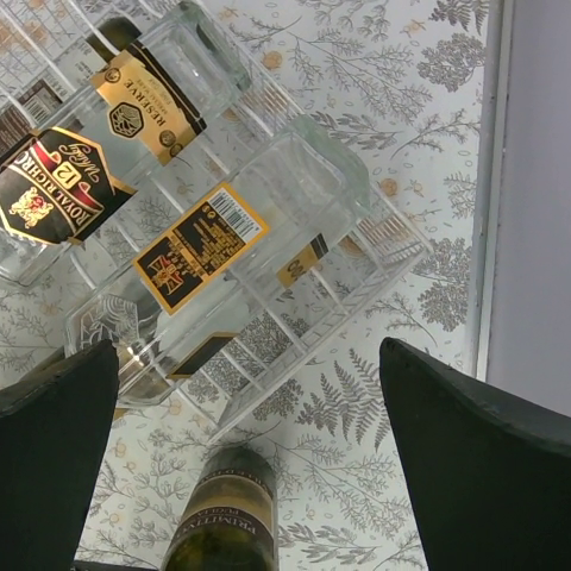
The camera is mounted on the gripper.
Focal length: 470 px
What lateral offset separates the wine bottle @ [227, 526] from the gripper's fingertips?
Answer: 1.3 centimetres left.
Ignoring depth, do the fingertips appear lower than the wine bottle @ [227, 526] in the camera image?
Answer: No.
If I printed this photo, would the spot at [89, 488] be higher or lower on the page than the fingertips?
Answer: Lower.
